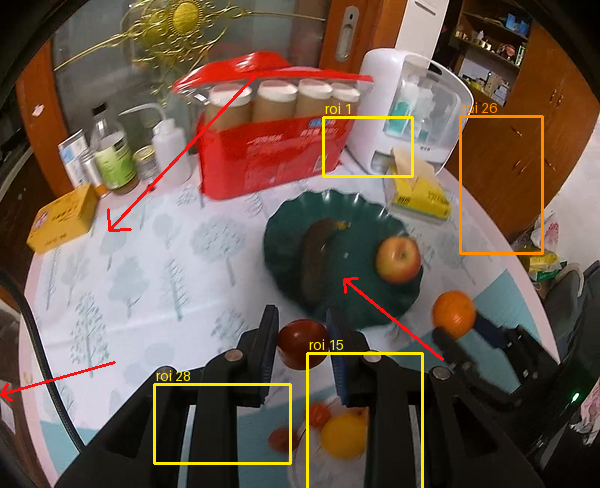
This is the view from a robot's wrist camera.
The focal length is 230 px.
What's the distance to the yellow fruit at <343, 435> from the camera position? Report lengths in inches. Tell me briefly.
6.6 inches or so.

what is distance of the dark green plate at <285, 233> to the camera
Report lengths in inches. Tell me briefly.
About 13.4 inches.

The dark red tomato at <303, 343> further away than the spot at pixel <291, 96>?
no

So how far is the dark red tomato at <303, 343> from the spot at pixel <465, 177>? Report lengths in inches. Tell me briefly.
Best guess: 83.4 inches.

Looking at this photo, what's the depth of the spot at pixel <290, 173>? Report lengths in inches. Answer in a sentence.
I'd say 15.9 inches.

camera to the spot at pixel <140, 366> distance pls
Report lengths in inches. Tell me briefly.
About 8.3 inches.

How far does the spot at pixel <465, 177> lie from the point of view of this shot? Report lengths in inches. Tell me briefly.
Looks like 59.5 inches.

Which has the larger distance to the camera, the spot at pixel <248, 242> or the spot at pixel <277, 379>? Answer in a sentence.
My answer is the spot at pixel <248, 242>.

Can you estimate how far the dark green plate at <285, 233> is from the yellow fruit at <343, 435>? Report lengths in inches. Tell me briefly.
Somewhere around 10.8 inches.

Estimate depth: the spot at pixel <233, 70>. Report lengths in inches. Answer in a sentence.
Its depth is about 8.7 inches.

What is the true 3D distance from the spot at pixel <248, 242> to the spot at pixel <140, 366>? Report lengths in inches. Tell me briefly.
Around 9.3 inches, point to point.

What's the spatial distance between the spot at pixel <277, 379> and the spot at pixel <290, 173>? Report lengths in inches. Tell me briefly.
13.2 inches or so.

